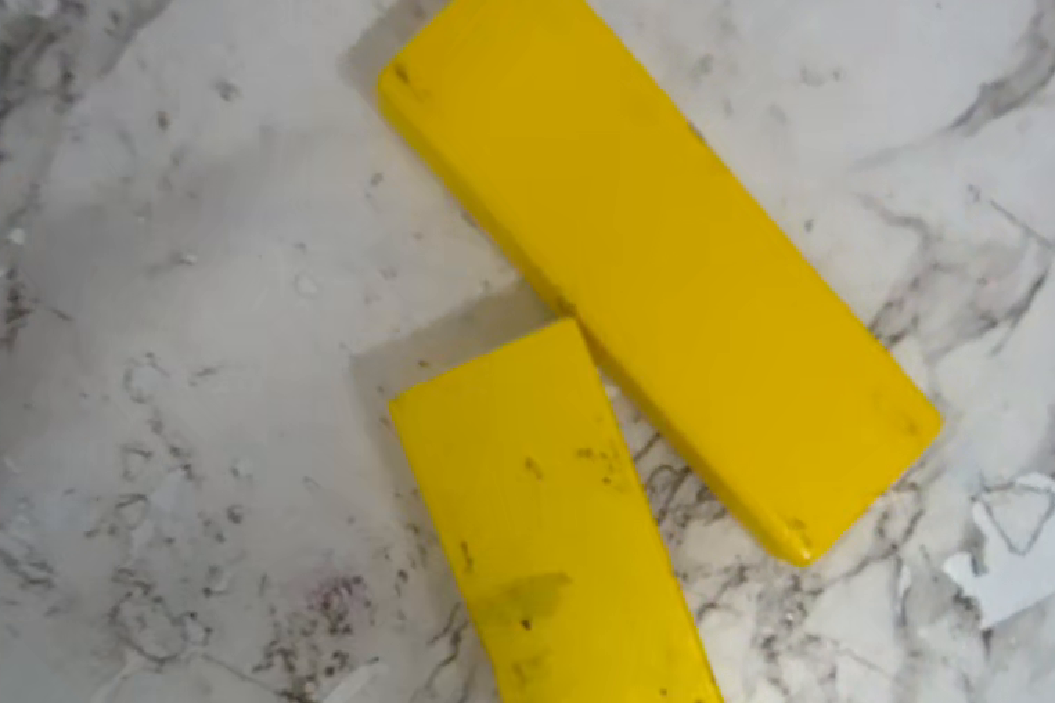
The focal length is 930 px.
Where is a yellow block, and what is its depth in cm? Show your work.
Pixel: (512, 442)
Opposite edges: (505, 702), (694, 628)
Apparent size = sqrt((694 - 505)**2 + (702 - 628)**2) = 203 px
True size ~ 3.0 cm
Distance from the camera = focal length * true size / apparent size = 930 * 3.0 / 203 = 13.7 cm
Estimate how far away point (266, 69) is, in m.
0.148
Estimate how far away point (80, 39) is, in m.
0.146
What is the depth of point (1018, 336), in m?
0.155
